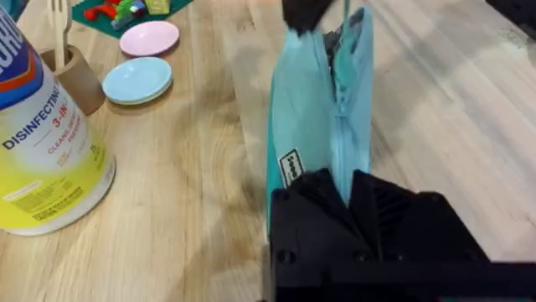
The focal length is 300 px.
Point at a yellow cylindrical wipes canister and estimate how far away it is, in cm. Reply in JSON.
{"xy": [38, 143], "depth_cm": 20.5}
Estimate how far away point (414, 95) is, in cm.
33.4
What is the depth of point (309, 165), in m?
0.203
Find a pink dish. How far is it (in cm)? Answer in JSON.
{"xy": [149, 38], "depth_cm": 41.9}
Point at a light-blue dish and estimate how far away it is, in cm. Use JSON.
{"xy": [138, 80], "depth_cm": 36.0}
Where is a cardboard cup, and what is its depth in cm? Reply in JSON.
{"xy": [74, 74], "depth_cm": 31.1}
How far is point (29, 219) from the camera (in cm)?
23.5
